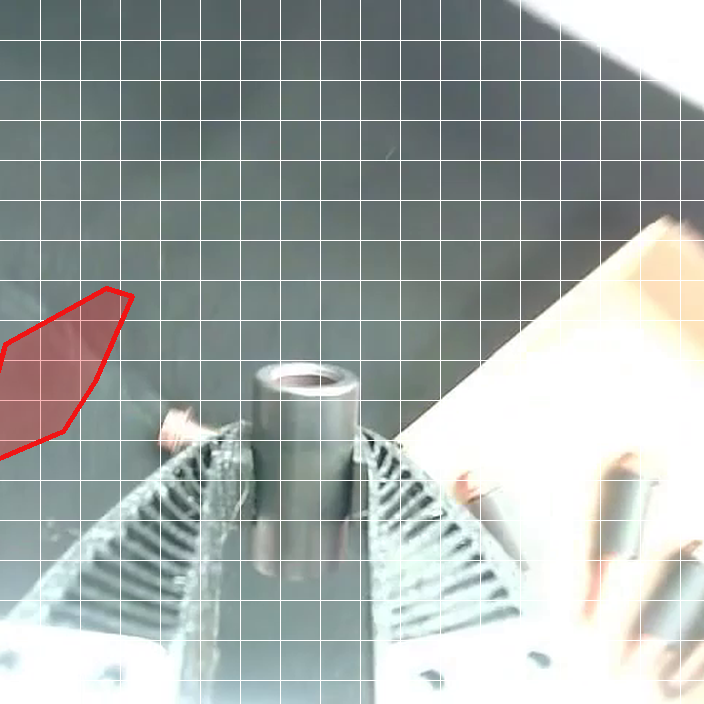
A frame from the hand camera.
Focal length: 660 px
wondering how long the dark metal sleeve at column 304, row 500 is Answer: approximately 0.041 m
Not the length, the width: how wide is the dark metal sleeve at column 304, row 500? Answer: approximately 0.018 m
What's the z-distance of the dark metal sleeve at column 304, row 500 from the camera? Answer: approximately 0.122 m
